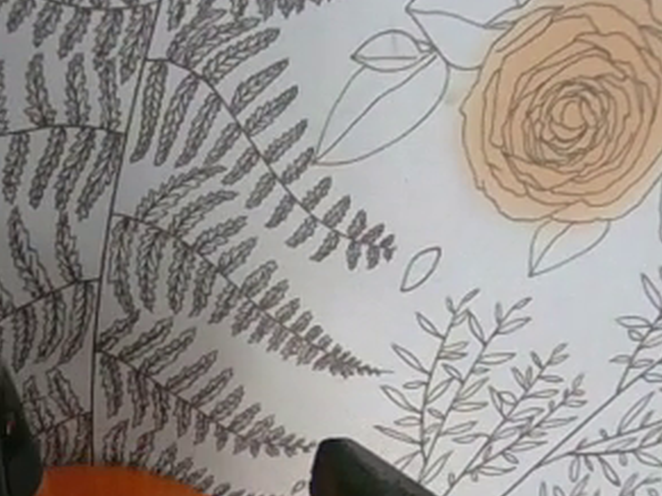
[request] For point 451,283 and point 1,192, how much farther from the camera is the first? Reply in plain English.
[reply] Estimated 30 millimetres.
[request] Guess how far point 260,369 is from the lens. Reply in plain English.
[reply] I'd say 176 millimetres.
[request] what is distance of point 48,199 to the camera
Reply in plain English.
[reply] About 155 millimetres from the camera.
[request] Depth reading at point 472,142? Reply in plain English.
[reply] 175 millimetres or so.
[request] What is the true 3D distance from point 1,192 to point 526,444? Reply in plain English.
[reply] Around 111 millimetres.
